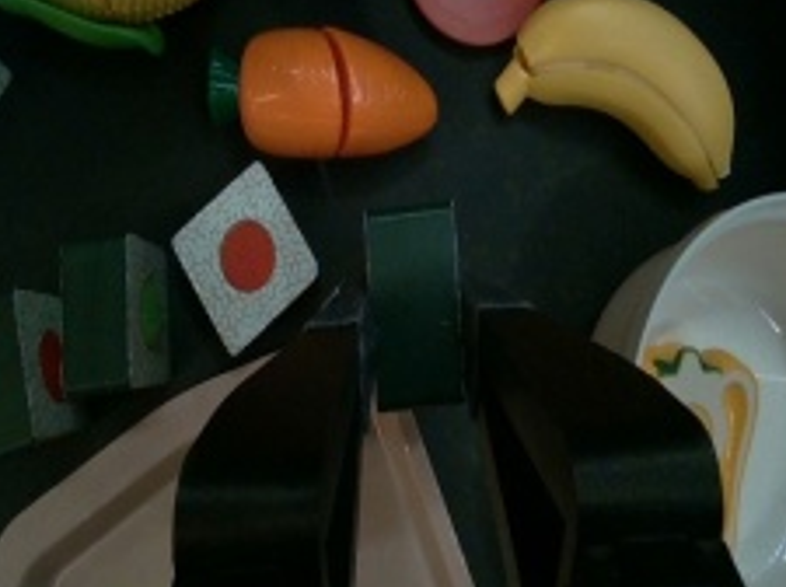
> What's the physical length of the carrot?
0.062 metres end to end.
> Report the depth value at the pink plate.
Around 0.177 metres.
